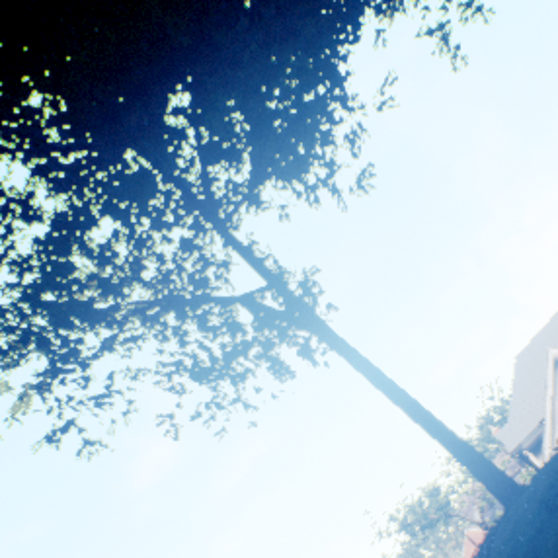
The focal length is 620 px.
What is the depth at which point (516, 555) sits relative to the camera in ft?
29.6

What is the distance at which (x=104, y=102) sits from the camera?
17847 mm

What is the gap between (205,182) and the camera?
68.7ft

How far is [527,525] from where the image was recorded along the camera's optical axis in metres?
9.41

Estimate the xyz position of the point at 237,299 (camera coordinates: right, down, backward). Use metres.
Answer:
(-1.25, 0.80, -20.21)

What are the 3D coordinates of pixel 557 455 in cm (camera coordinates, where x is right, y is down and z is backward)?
(516, 326, -1072)

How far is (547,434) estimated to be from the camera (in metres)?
31.2

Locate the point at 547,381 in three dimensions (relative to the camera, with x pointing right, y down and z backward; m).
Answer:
(14.52, 5.55, -32.00)

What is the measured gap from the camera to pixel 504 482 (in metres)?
16.9

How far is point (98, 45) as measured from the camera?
18036 mm

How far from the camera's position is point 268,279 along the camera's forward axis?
2020 centimetres

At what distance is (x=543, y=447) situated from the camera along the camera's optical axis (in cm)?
3102
